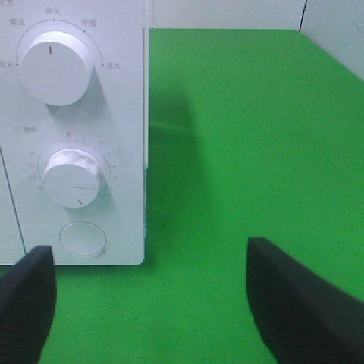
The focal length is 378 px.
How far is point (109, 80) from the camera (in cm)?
22.0
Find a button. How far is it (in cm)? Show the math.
Location: (83, 239)
Edge pixels: (59, 239), (106, 239)
Size in the image = 106 - 59 = 47 px
Actual size ≈ 3.6 cm
Distance from the camera = focal length · actual size / size in the image = 378 · 3.6 / 47 = 29.0 cm
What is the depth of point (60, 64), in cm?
19.8
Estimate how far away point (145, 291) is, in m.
0.30
